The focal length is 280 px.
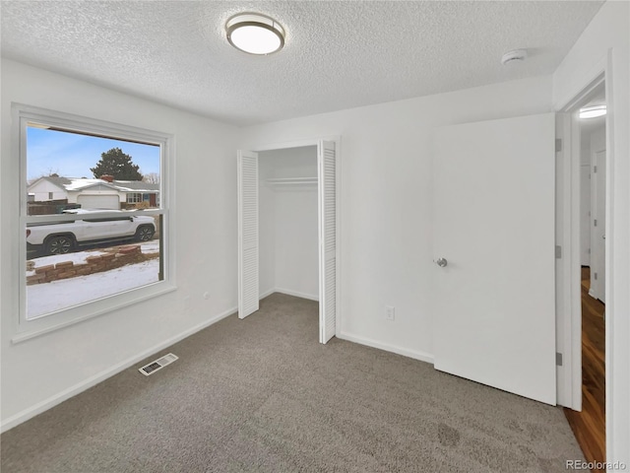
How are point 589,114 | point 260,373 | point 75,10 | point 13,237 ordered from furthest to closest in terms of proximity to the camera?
1. point 589,114
2. point 260,373
3. point 13,237
4. point 75,10

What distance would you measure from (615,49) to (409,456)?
7.43 feet

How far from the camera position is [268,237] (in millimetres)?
4438

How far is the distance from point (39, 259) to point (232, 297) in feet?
6.54

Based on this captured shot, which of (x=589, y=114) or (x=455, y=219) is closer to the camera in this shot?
(x=455, y=219)

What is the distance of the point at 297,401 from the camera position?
211 centimetres

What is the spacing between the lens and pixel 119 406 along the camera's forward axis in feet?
6.79

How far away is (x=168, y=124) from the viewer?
2.83m

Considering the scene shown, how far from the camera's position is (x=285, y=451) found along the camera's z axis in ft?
5.56

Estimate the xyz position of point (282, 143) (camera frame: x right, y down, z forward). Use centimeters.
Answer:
(-39, -109, 334)

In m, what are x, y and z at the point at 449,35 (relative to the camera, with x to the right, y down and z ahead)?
(0.76, -1.14, 1.61)

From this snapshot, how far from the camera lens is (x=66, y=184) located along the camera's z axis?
2.18 metres

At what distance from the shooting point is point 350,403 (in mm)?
2088

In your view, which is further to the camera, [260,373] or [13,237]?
[260,373]

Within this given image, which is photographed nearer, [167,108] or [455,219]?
[455,219]

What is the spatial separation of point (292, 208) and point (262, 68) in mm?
2500

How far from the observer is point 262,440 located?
1771 millimetres

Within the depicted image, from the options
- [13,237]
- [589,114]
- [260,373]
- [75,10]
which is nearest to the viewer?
[75,10]

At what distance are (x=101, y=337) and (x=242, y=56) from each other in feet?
8.07

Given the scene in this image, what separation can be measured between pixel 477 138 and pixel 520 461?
212 centimetres

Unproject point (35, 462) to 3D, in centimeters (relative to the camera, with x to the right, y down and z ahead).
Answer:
(-160, 129, 163)

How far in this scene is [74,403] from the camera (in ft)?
6.89

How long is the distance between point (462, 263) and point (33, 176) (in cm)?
327
